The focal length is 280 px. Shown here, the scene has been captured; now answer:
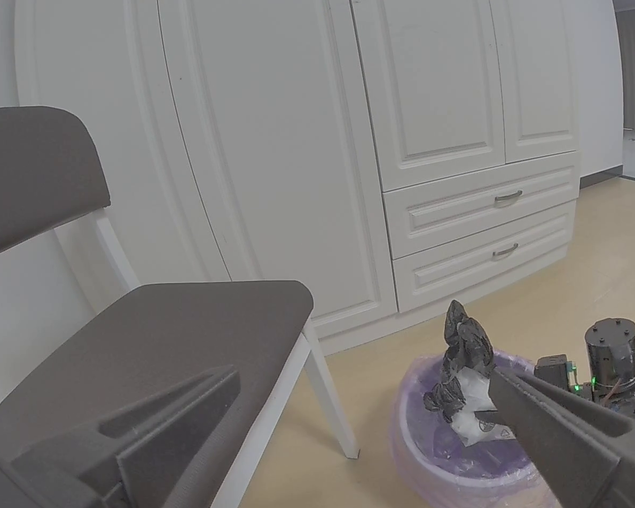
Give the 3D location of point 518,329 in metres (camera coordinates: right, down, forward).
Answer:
(0.578, 0.233, 0.668)

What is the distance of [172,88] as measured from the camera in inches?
18.82

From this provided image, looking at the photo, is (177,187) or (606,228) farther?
(606,228)

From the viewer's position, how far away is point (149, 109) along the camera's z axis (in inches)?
19.10

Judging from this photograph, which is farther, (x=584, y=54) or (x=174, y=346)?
(x=584, y=54)

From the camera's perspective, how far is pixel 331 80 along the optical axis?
0.517 metres

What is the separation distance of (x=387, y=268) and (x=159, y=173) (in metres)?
0.590

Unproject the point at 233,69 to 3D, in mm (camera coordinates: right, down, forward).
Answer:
(-179, -363, 483)

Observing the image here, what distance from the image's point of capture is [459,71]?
536mm

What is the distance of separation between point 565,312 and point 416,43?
88.2 cm

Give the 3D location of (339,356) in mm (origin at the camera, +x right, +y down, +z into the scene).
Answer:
(60, 305, 798)

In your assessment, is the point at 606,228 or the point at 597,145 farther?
the point at 597,145

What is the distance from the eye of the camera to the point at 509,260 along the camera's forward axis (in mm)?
787

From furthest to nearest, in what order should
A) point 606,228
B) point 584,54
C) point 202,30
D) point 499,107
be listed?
point 584,54, point 606,228, point 499,107, point 202,30

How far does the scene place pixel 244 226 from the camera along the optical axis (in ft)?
2.020

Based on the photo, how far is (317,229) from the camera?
64.5cm

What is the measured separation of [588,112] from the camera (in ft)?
3.858

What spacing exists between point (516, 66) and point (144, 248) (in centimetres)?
106.9

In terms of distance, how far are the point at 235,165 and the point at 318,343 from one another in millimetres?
396

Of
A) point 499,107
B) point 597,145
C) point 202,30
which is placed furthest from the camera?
point 597,145

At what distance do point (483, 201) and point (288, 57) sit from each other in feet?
2.032

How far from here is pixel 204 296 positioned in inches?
15.04

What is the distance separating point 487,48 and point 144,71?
809 millimetres
